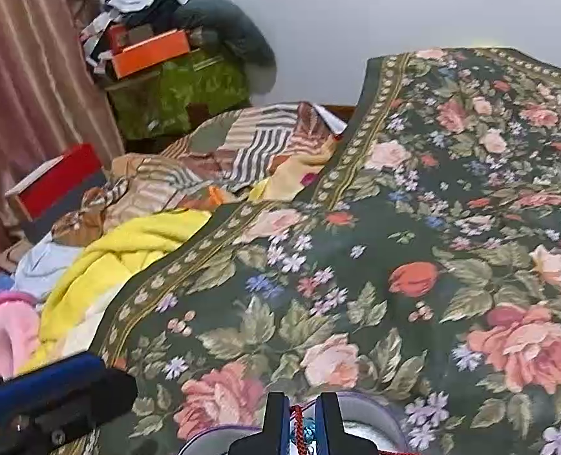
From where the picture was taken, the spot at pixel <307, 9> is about 141.4 cm away.
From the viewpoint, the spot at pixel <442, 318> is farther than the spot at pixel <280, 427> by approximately 10.8 cm.
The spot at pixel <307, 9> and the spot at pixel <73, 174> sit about 105.0 cm from each other.
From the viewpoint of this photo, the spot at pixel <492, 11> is 106.5 cm away.
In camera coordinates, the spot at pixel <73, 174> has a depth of 103.3 cm.
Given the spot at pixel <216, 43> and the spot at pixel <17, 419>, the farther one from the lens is the spot at pixel <216, 43>.
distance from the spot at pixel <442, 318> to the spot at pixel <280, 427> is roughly 13.9 cm
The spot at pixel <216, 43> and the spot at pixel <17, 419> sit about 161.2 cm from each other.
